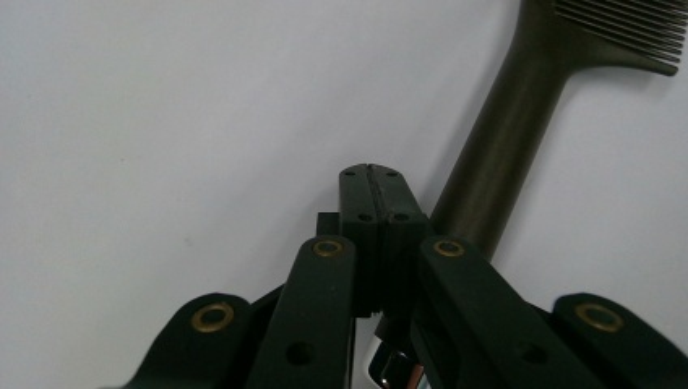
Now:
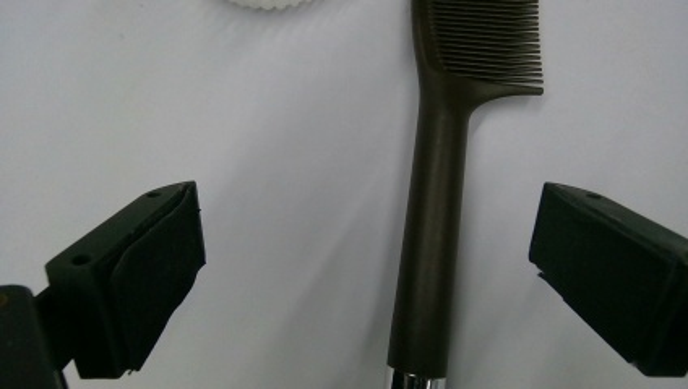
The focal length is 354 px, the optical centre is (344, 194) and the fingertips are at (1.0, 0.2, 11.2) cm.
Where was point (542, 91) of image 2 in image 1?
[675, 71]
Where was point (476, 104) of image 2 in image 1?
[584, 64]
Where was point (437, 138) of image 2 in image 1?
[523, 85]
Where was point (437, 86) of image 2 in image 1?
[540, 27]
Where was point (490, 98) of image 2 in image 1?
[605, 62]
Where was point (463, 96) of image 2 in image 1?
[571, 48]
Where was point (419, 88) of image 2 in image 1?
[515, 29]
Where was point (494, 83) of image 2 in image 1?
[615, 46]
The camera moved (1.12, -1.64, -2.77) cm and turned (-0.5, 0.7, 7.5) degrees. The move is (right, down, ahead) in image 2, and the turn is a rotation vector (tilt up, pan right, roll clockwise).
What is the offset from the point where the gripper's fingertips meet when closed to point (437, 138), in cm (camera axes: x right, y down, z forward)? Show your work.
Match in image 1: (523, 85)
Lens distortion: small
Without the rotation = (523, 85) rotated by (0.5, -0.7, -7.5) degrees = (502, 60)
Parallax in y = 60 − 138 = -78 px
Pixels from centre = 60 − 194 = -134 px
Depth = (focal length × move down − pixels from centre × move ahead) ÷ parallax = (354 × (-1.64) − (-134) × (-2.77)) ÷ (-78) = (-580.56 − 371.18) ÷ (-78) = -951.74 ÷ (-78) = 12.2 cm
Right of the camera = (x − centre x) × depth ÷ focal length = (437 − 344) × 12.2 ÷ 354 = 3.2 cm
Down from the camera = (y − centre y) × depth ÷ focal length = (138 − 194) × 12.2 ÷ 354 = -1.9 cm
From the fingertips = (right, down, depth) − fingertips = (3.2, -1.9, 12.2) − (1.0, 0.2, 11.2) = (2.2, -2.1, 1.0) cm
If I closed now, would that point be between the fingertips? no
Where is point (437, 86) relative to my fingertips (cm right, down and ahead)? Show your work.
Match in image 1: (540, 27)
Lens distortion: small
Without the rotation = (540, 27) rotated by (0.5, -0.7, -7.5) degrees = (512, 0)
Parallax in y = 0 − 86 = -86 px
Pixels from centre = 0 − 194 = -194 px
Depth = (focal length × move down − pixels from centre × move ahead) ÷ parallax = (354 × (-1.64) − (-194) × (-2.77)) ÷ (-86) = (-580.56 − 537.38) ÷ (-86) = -1117.94 ÷ (-86) = 13.0 cm
Right of the camera = (x − centre x) × depth ÷ focal length = (437 − 344) × 13.0 ÷ 354 = 3.4 cm
Down from the camera = (y − centre y) × depth ÷ focal length = (86 − 194) × 13.0 ÷ 354 = -4.0 cm
From the fingertips = (right, down, depth) − fingertips = (3.4, -4.0, 13.0) − (1.0, 0.2, 11.2) = (2.4, -4.2, 1.8) cm
If I closed now, would that point be between the fingertips? no
